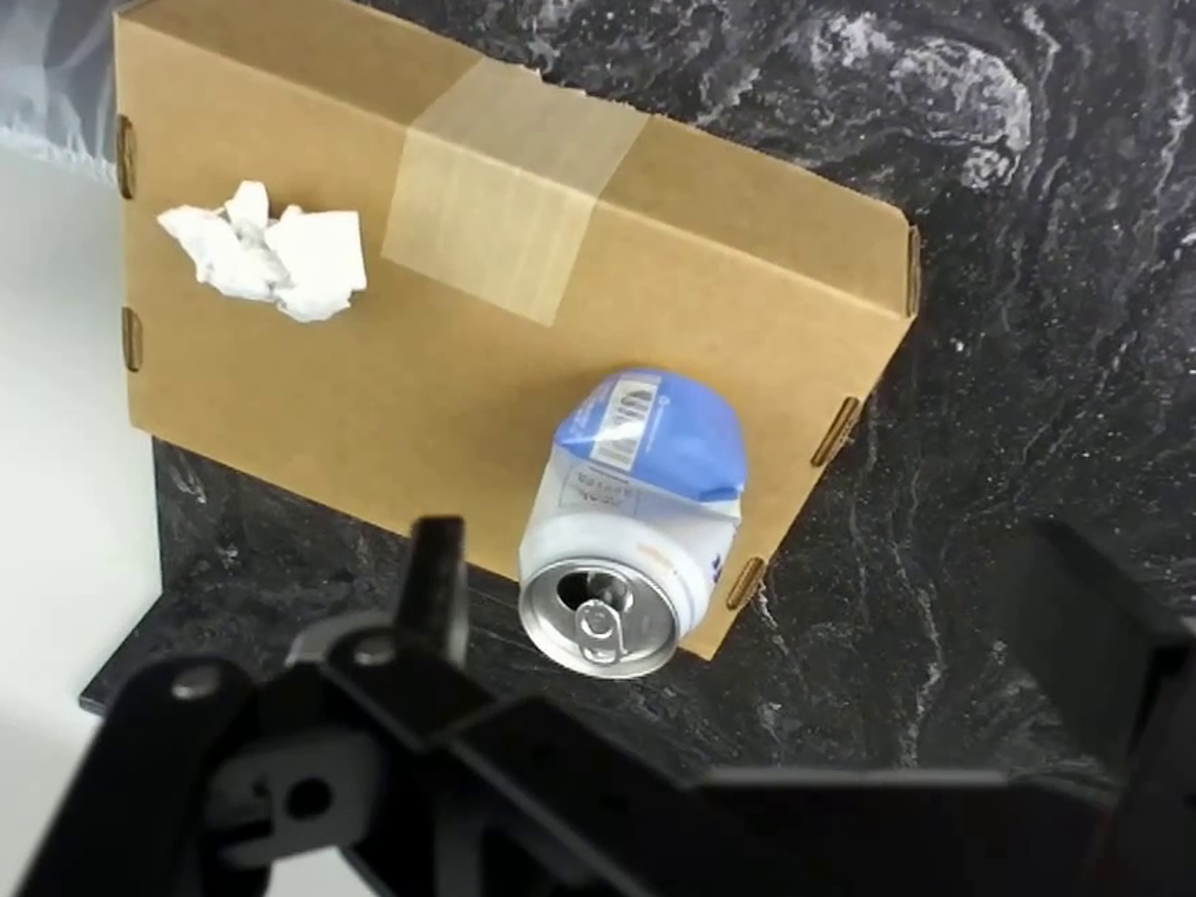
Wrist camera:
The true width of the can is 67 millimeters.
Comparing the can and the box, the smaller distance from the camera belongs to the can.
